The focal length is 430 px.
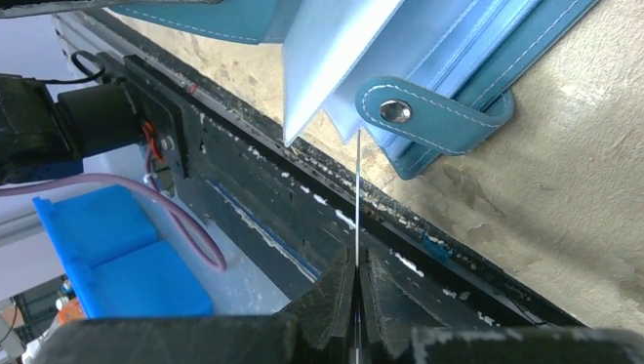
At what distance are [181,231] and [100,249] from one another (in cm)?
15.3

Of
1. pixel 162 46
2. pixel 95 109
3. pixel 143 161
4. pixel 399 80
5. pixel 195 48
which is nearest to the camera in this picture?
pixel 399 80

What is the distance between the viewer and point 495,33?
12.0 cm

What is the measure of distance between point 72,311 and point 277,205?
657 mm

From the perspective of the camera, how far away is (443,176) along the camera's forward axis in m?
0.17

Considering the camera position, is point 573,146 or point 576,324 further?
point 576,324

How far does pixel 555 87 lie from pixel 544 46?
0.044ft

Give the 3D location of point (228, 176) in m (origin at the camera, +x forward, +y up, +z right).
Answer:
(0.340, 0.004, -0.072)

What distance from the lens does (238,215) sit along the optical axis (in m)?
0.34

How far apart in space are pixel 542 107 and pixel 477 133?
0.88 inches

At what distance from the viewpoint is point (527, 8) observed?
11.1cm

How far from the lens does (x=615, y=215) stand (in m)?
0.12

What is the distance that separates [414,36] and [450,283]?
11.0cm

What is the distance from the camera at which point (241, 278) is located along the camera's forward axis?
398 millimetres

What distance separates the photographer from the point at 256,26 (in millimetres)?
168

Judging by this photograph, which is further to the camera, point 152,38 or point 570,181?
point 152,38

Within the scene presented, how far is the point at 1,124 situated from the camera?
35.1 cm

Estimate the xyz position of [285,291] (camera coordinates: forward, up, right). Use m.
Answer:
(0.322, -0.082, -0.027)

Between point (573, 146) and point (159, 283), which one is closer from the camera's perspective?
point (573, 146)

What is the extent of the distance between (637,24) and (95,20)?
1.718 feet

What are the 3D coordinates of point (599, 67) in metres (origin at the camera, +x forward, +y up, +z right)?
(0.108, 0.031, 0.076)

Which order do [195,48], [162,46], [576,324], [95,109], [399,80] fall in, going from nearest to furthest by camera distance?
1. [399,80]
2. [576,324]
3. [195,48]
4. [162,46]
5. [95,109]

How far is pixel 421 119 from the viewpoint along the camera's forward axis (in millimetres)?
124
